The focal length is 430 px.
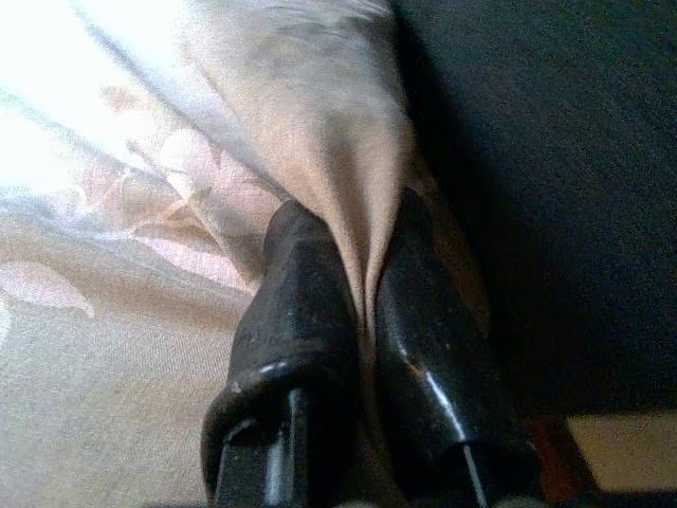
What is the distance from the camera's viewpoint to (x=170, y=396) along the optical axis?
0.08 metres

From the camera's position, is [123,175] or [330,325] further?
[123,175]

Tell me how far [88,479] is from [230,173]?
0.225ft

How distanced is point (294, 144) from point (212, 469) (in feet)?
0.18

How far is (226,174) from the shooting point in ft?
0.34

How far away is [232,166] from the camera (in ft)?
0.34

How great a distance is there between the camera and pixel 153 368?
0.09 m

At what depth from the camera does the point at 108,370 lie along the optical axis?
8.6 cm

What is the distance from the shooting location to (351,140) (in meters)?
0.07

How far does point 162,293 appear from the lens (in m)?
0.10

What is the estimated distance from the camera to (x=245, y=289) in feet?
0.32

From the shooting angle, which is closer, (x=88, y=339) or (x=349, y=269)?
(x=349, y=269)

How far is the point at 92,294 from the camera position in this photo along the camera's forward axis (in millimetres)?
95

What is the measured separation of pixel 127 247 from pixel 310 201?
0.06 meters

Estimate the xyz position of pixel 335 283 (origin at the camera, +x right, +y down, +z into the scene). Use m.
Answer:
(0.000, 0.005, 0.062)

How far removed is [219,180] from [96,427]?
58 millimetres

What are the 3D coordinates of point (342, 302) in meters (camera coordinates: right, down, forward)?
(0.001, 0.008, 0.061)

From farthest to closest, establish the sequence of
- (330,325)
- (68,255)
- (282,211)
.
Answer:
(68,255) → (282,211) → (330,325)

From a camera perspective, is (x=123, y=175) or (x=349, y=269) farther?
(x=123, y=175)

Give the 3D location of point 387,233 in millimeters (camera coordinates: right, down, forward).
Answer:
(8, -3, 66)

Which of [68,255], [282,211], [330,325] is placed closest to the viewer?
[330,325]

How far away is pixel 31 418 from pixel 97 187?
5.5 cm

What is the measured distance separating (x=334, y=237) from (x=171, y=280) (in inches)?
1.97
